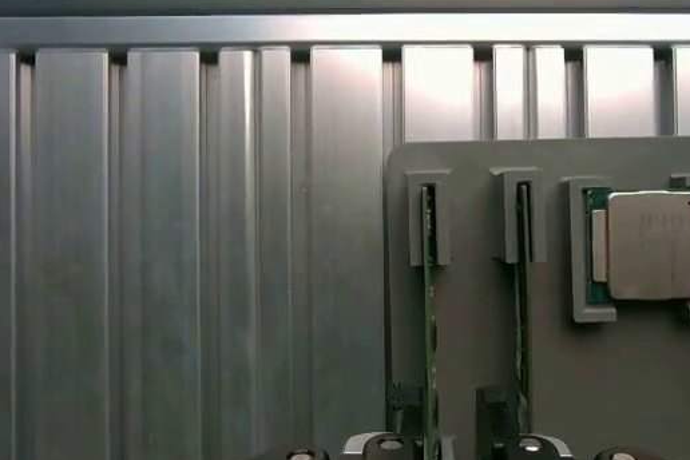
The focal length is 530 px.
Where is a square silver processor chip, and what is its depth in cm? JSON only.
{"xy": [653, 225], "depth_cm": 20.7}
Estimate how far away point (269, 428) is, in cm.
22.5
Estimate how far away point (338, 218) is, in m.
0.227
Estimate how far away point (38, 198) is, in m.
0.226
